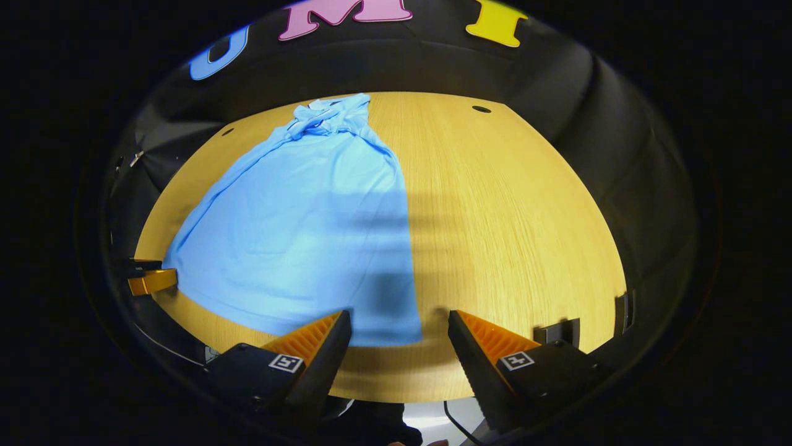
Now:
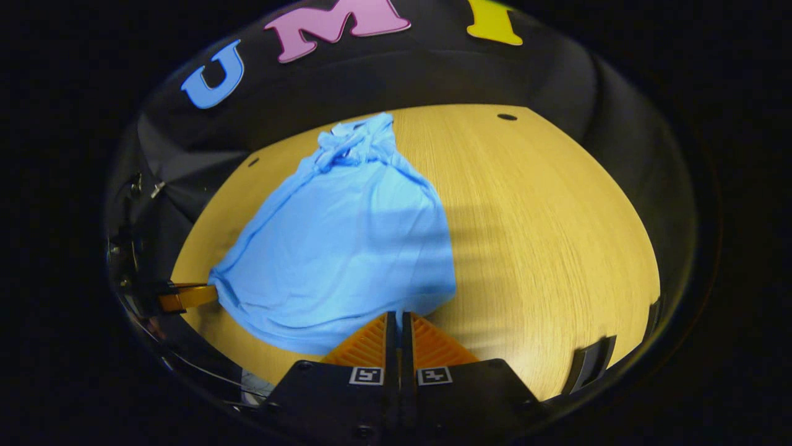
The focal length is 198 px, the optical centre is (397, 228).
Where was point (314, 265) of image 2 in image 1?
[270, 223]
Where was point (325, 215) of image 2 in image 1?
[288, 178]
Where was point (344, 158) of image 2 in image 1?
[316, 128]
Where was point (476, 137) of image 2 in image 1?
[447, 122]
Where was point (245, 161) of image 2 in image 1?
[220, 131]
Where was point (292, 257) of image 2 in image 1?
[251, 216]
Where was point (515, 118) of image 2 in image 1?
[489, 110]
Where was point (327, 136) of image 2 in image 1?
[303, 109]
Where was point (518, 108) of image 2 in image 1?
[495, 103]
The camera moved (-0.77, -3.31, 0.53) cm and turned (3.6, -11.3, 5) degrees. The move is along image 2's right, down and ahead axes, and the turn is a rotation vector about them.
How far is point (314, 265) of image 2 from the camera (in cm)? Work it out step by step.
Same point in image 1: (270, 223)
Lens distortion: too large to triangulate
Estimated depth: about 22.4 cm
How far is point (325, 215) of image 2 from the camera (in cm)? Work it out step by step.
Same point in image 1: (288, 178)
Lens distortion: too large to triangulate
Estimated depth: about 27.6 cm
